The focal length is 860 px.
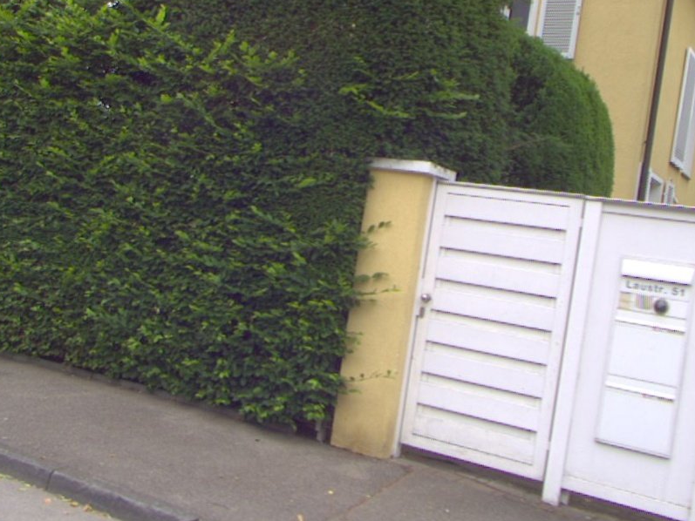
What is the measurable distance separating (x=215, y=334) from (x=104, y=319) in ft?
3.54

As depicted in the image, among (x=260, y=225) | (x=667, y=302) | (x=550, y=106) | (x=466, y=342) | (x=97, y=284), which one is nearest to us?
(x=667, y=302)

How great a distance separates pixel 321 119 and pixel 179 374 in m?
2.30

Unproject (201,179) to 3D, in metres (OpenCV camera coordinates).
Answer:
(-1.12, -0.60, 6.49)

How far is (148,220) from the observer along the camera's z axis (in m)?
6.77

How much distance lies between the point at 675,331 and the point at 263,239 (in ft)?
9.20

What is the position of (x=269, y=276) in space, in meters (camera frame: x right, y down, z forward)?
(-0.58, 0.11, 6.32)

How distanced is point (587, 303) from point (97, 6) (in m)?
4.61

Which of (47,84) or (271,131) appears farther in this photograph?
(47,84)

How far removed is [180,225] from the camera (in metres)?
6.68

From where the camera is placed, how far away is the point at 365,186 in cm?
607

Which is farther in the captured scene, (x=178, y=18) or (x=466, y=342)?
(x=178, y=18)

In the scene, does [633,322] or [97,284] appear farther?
[97,284]

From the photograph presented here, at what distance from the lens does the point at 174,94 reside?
21.7 ft

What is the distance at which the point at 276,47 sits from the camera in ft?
20.6

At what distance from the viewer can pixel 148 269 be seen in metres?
6.76

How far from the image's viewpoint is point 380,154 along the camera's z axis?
6.01m

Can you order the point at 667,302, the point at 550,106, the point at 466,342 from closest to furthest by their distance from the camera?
the point at 667,302 → the point at 466,342 → the point at 550,106

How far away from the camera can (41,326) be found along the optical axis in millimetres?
7409

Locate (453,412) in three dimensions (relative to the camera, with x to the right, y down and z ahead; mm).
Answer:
(715, 1002, 5989)

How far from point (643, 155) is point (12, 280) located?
904 centimetres

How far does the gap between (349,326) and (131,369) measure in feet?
6.73

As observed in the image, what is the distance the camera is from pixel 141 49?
6.80 meters
